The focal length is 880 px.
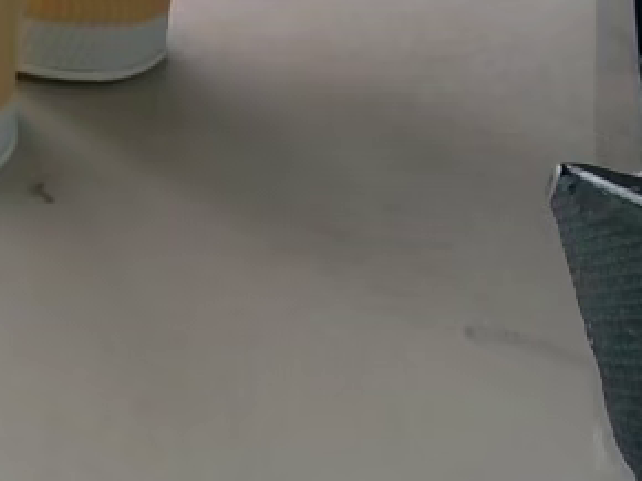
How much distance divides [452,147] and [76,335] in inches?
6.83

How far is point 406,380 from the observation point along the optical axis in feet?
0.77

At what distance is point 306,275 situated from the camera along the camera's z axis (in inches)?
9.84

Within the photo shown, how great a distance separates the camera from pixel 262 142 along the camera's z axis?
11.48 inches

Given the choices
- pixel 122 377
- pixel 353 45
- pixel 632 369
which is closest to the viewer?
pixel 632 369

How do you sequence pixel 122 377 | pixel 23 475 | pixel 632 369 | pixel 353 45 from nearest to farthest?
pixel 632 369
pixel 23 475
pixel 122 377
pixel 353 45

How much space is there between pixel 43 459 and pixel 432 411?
9.8 centimetres

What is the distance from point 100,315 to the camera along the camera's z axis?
0.21 m

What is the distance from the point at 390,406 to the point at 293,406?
0.03 m

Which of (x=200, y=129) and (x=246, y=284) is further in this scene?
(x=200, y=129)

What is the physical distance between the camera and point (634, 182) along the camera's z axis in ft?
0.32

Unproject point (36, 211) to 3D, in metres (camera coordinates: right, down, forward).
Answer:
(-0.077, -0.008, 0.231)

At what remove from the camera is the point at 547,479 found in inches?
8.84

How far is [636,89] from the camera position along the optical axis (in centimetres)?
41.9

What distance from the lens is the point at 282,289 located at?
243 mm

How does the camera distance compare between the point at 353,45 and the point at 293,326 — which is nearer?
the point at 293,326

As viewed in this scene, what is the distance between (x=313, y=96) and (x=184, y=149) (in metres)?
0.07

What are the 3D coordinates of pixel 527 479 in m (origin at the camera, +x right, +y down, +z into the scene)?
(0.048, 0.056, 0.222)

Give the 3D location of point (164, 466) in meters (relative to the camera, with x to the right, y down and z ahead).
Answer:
(-0.033, 0.048, 0.187)

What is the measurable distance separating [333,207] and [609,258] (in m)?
0.18

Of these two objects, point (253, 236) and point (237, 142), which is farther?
point (237, 142)

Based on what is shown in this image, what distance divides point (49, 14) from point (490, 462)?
0.18 metres

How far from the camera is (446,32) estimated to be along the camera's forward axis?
0.41 metres
